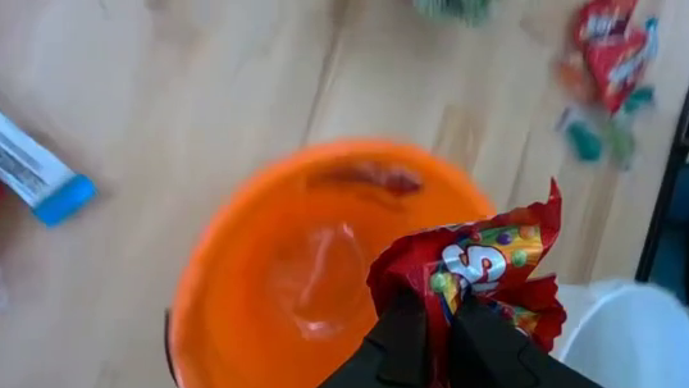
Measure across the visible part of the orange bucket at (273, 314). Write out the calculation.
Physical span ≈ 14.3 cm
Edge pixels: (180, 386), (419, 147)
Span in the image = √((419 - 180)² + (386 - 147)²) = 338 px
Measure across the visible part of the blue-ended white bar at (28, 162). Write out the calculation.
Physical span ≈ 2.8 cm
Edge pixels: (10, 186), (41, 146)
Span in the image = √((41 - 10)² + (186 - 146)²) = 51 px
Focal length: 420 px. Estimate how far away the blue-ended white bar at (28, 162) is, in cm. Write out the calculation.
Depth = focal length · physical span / span in the image = 420 · 2.8 / 51 = 23.1 cm
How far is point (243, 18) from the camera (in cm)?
28.1
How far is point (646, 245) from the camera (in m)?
0.450
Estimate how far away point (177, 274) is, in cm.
27.8
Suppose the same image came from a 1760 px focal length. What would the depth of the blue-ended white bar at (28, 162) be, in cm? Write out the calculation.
Depth = focal length · physical span / span in the image = 1760 · 2.8 / 51 = 96.6 cm
